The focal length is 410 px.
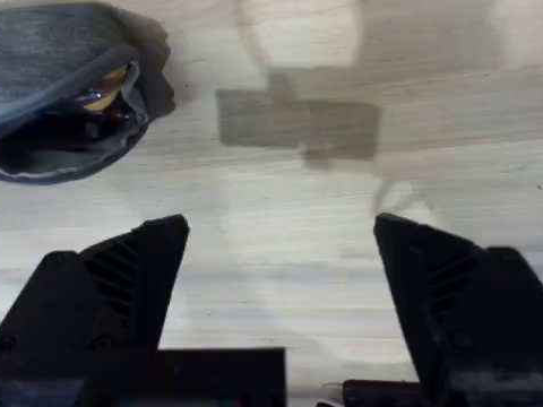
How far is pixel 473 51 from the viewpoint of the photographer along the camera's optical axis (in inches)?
8.80

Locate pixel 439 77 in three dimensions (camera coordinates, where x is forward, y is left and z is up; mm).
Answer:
(235, -96, 72)

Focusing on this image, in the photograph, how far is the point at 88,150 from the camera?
0.791ft

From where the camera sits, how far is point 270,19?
0.771 ft

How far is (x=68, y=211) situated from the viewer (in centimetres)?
35.2

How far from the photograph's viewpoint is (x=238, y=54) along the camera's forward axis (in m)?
0.250

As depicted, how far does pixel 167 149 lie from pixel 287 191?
0.299ft

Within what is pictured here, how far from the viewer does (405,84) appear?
0.240 meters

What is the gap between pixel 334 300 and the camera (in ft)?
1.146

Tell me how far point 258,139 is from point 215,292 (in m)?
0.160

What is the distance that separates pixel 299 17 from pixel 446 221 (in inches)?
6.58

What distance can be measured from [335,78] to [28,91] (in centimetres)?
16.3

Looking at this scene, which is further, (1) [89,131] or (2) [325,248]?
(2) [325,248]

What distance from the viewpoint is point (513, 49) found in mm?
219

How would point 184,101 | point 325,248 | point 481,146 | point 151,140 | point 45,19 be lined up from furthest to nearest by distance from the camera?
point 325,248, point 151,140, point 184,101, point 481,146, point 45,19

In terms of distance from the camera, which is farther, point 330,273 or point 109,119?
point 330,273

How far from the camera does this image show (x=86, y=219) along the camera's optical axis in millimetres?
353

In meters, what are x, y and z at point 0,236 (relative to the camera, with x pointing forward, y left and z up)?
(0.387, 0.250, -0.031)

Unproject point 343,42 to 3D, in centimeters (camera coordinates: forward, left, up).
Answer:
(23.4, -4.1, 9.2)

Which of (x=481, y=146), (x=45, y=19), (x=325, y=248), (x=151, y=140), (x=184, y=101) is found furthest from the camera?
(x=325, y=248)

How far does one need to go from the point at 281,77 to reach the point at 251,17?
38 mm

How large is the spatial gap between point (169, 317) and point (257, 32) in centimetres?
28.2

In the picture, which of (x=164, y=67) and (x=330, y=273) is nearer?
(x=164, y=67)
